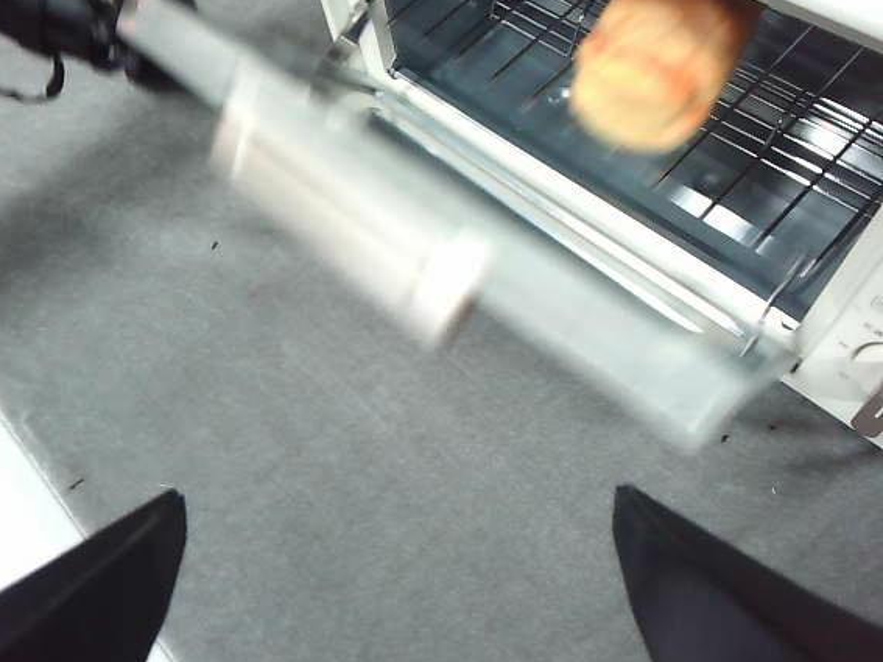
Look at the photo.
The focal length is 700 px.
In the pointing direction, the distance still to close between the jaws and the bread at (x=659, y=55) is 18.8cm.
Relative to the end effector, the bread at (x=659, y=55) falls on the right.
